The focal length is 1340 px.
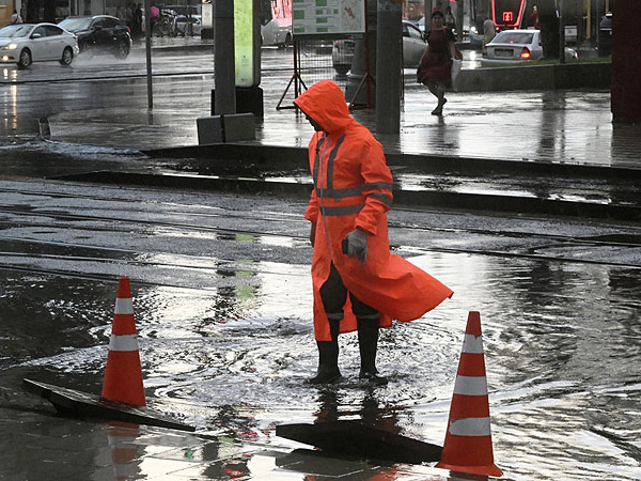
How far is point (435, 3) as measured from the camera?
56.0 m

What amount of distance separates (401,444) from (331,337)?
1419 mm

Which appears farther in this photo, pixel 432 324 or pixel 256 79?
pixel 256 79

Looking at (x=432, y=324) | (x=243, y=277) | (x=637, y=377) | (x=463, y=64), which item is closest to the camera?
(x=637, y=377)

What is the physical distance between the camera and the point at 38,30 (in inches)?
1813

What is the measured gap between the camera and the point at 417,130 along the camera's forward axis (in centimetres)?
2064

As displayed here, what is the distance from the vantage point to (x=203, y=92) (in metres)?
31.8

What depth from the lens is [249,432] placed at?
20.1 ft

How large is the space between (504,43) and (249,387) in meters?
35.0

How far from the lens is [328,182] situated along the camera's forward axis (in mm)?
7055

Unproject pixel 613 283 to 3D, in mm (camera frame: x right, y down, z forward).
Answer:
(2120, 313, 9682)

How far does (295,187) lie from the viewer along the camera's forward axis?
51.8 ft

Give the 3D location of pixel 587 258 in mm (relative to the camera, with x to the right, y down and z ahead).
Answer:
(2163, 143, 10869)

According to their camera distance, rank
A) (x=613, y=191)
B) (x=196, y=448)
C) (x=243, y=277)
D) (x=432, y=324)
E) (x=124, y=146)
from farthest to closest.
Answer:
(x=124, y=146) → (x=613, y=191) → (x=243, y=277) → (x=432, y=324) → (x=196, y=448)

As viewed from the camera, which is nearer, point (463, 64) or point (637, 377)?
point (637, 377)

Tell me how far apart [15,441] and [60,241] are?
624cm

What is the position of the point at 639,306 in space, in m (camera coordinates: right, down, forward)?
(2.10, 0.43, 8.84)

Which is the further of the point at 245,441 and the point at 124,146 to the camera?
the point at 124,146

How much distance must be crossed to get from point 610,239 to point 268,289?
3.81m

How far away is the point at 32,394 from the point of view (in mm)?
6746

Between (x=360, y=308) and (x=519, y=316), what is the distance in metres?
1.81

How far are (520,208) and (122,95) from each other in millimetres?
18824

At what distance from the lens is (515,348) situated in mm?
7614
